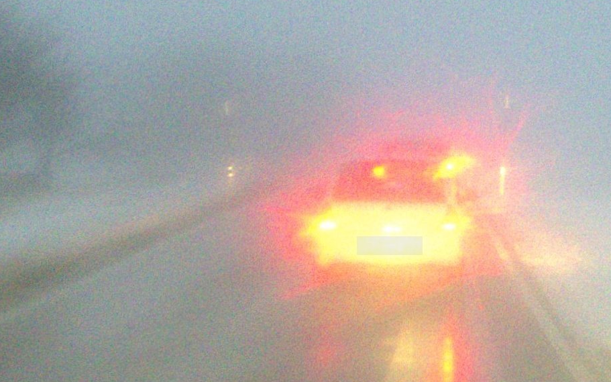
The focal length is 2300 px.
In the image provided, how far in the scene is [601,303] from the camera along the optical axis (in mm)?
22558

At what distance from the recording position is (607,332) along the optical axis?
1890 cm

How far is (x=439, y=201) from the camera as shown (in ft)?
77.8

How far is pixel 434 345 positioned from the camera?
23.7m

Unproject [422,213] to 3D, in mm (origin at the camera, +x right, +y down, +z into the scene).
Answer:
(1204, 227, 23722)

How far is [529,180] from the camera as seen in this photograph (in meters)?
55.7

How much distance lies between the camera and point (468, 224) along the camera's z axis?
78.0ft

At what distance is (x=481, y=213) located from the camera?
77.9 feet

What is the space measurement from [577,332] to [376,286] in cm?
494

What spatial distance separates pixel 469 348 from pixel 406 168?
1990 mm

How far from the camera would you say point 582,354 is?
16.8 meters

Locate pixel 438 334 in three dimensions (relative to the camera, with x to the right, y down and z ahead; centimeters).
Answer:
(138, 147, 2369)

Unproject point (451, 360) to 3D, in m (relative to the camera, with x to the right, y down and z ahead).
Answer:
(1.50, 1.74, 23.65)

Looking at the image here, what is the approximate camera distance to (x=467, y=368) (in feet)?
77.8
